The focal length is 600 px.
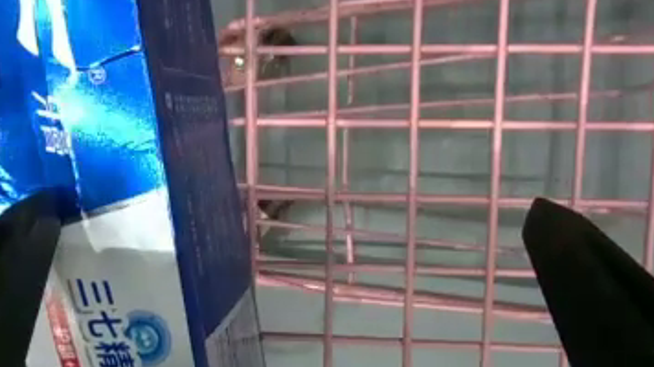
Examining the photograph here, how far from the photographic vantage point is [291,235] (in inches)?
28.12

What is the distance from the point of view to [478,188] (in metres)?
0.767

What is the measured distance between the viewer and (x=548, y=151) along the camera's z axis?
2.516 feet

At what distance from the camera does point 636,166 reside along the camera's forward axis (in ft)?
2.496

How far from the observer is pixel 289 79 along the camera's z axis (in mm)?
699

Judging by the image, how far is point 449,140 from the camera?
30.17 inches

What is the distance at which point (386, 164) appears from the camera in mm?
763

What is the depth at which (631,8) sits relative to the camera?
756 mm
